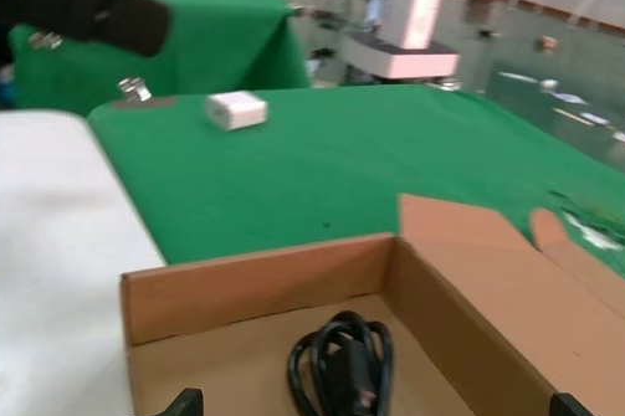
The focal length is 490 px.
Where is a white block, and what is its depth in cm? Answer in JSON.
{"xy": [232, 111], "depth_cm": 54.3}
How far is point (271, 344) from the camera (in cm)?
29.7
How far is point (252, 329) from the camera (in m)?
0.306
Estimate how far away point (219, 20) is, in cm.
107.0
